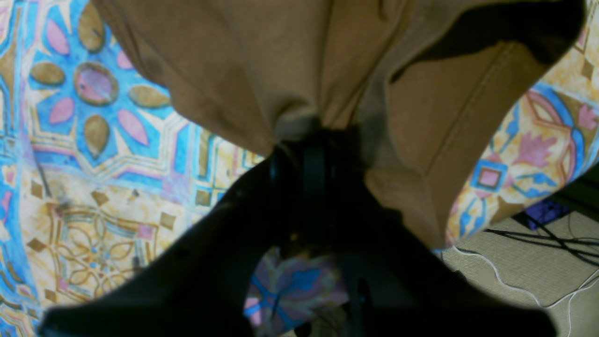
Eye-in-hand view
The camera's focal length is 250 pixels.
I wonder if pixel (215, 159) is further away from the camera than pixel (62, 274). no
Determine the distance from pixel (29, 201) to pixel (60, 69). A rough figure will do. 0.07 m
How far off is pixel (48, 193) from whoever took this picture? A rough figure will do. 0.12 m
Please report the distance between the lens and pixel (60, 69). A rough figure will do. 0.10 m
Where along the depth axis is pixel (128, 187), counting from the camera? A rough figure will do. 0.11 m
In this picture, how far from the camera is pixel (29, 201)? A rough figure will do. 0.12 m
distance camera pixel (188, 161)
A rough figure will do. 0.11 m
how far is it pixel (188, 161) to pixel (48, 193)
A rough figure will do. 0.07 m
